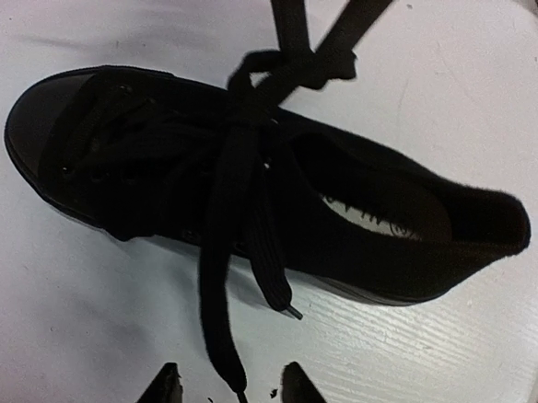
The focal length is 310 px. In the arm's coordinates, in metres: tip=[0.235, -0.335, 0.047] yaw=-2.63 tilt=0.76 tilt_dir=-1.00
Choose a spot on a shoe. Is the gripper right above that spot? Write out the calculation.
Shoe: pixel (139, 152)
Spot straight below the gripper: (242, 355)
Error right in the picture ~ -0.037 m
Error up in the picture ~ 0.079 m
Picture right, in the arm's axes = (cos(yaw), sin(yaw)) = (cos(-2.63), sin(-2.63)) = (-0.872, -0.490)
Picture up, in the arm's axes = (-sin(yaw), cos(yaw)) = (0.490, -0.872)
Move = error right * picture right + error up * picture up = -0.037 * (-0.872, -0.490) + 0.079 * (0.490, -0.872) = (0.071, -0.051) m
Goal = tip + move = (0.235, -0.335) + (0.071, -0.051) = (0.306, -0.386) m
Distance to move = sqrt(0.071**2 + (-0.051)**2) = 0.087 m
Lined up (within 0.02 m)? 0.087 >= 0.02, so no
